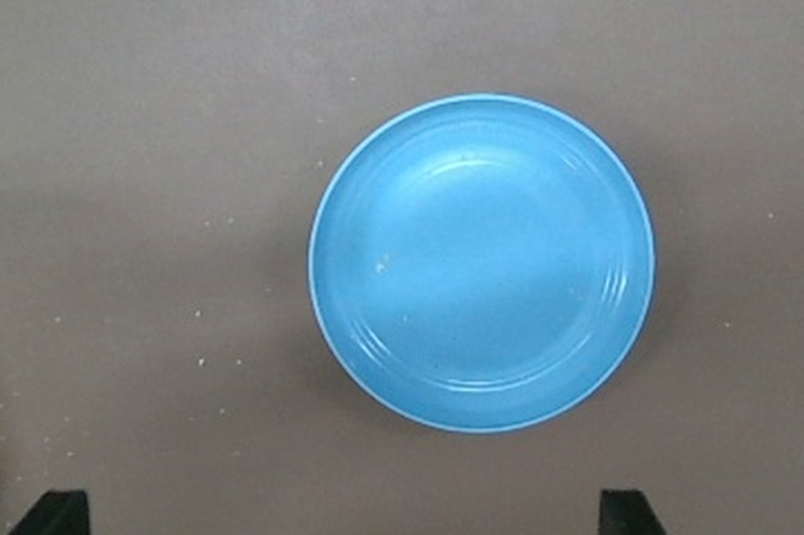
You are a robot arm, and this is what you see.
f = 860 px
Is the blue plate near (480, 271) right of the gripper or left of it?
right
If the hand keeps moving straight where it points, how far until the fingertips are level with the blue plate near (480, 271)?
35 centimeters
